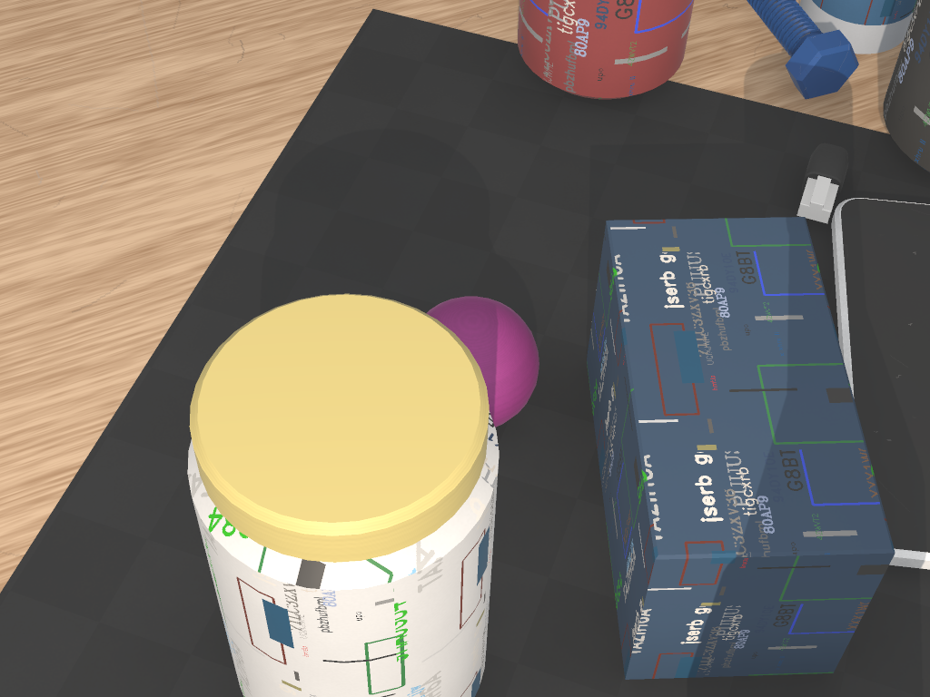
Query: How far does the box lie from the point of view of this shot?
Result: roughly 368 millimetres
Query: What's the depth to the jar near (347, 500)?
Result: roughly 292 millimetres
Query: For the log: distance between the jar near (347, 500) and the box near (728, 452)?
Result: roughly 122 millimetres
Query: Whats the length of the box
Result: roughly 136 millimetres
